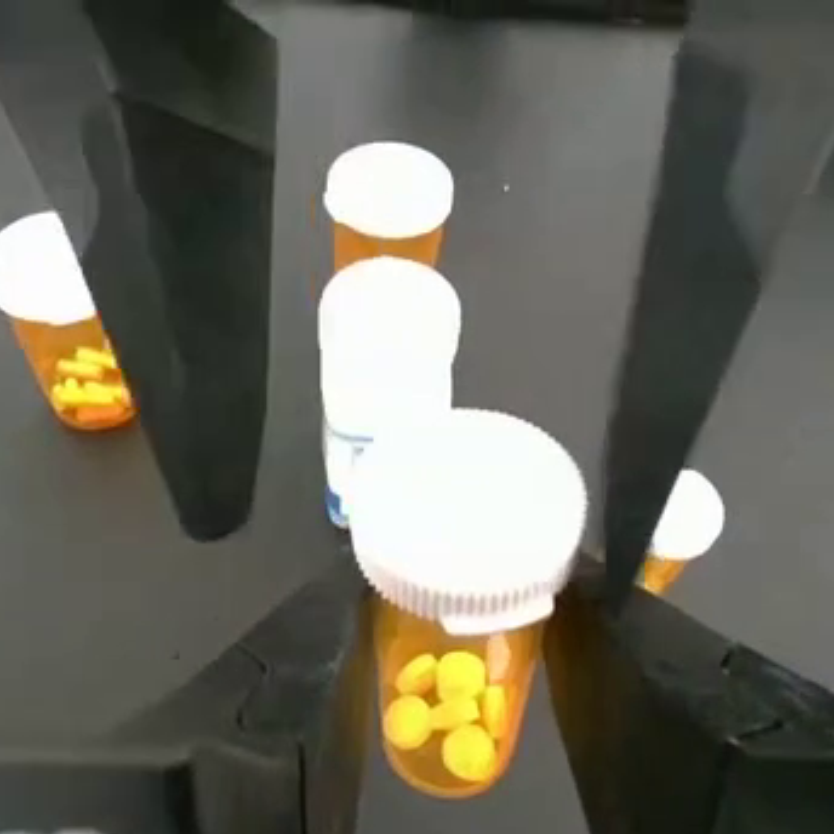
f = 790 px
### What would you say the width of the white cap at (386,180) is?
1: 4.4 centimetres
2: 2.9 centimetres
1

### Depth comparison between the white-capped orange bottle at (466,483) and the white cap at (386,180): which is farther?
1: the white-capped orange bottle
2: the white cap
2

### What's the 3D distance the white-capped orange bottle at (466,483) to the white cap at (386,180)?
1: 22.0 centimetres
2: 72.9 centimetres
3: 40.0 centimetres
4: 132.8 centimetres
1

